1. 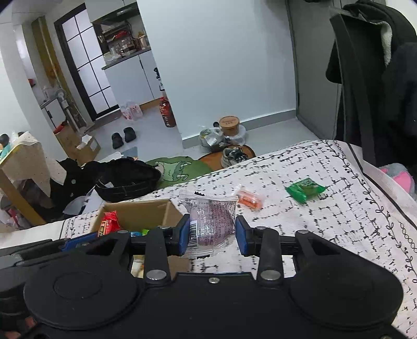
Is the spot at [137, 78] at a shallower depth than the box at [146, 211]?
No.
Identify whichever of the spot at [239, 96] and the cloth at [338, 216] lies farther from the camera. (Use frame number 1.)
spot at [239, 96]
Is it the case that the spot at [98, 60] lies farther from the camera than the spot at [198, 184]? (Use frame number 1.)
Yes.
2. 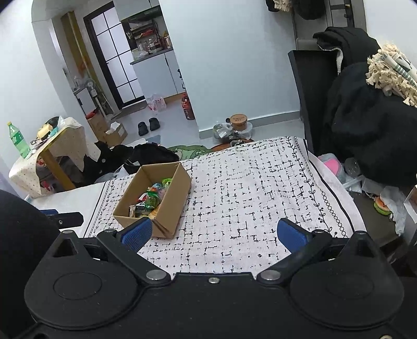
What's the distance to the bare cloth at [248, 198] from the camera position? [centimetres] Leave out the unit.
51.4
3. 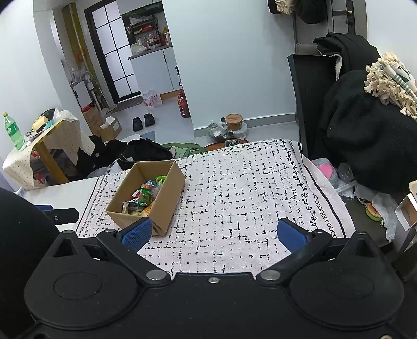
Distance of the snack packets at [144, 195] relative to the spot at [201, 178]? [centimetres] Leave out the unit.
18.8
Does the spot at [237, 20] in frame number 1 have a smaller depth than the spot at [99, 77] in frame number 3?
Yes.
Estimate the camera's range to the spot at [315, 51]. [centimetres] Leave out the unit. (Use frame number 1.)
87.9
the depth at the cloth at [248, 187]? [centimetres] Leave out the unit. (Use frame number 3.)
54.1
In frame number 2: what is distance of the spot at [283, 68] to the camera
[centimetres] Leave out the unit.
131.7
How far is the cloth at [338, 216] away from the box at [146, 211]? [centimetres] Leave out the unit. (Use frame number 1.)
33.1
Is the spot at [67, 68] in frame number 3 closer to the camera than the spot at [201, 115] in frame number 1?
No.
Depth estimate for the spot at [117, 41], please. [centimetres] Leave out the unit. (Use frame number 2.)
231.9
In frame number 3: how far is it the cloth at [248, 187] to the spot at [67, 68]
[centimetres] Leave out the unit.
328.1
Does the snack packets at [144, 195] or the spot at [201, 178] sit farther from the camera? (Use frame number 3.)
spot at [201, 178]
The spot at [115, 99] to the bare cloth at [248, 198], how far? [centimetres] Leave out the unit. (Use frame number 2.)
335.4
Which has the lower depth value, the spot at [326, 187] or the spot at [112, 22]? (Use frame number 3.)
spot at [326, 187]
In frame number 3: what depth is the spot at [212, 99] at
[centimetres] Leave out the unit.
150.7
